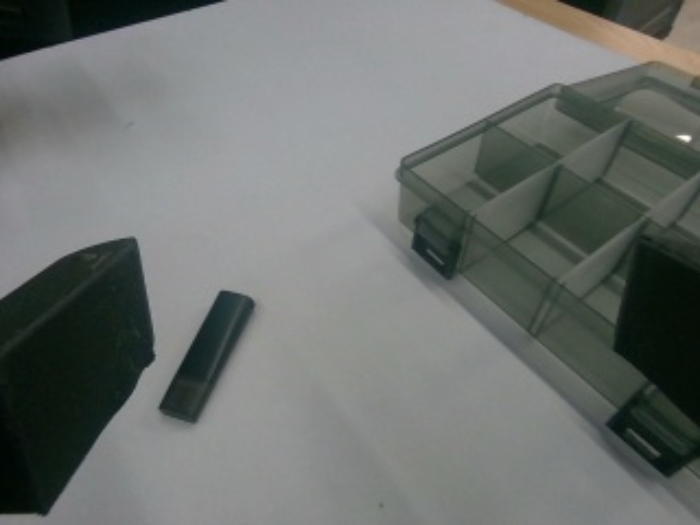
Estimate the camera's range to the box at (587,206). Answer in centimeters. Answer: About 23.5 centimeters
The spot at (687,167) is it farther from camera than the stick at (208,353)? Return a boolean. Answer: True
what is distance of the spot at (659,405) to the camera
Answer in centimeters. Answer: About 16.8 centimeters
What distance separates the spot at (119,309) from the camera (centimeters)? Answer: About 7.6 centimeters
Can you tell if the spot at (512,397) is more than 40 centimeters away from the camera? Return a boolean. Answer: False
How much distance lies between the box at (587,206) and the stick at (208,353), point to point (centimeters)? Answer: About 19.3 centimeters
